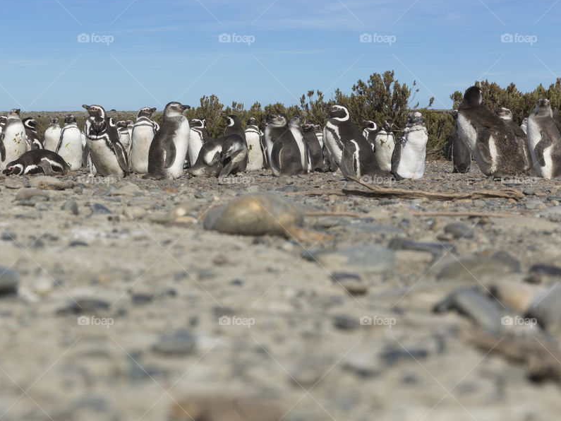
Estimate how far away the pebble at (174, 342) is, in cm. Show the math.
Edges: (152, 345), (197, 342)
Real span ≈ 13.6 cm
Apparent span = √((197 - 152)² + (345 - 342)²) = 45 px
Focal length ≈ 620 px
Distance from the camera = focal length · real span / apparent span = 620 · 13.6 / 45 = 187.4 cm
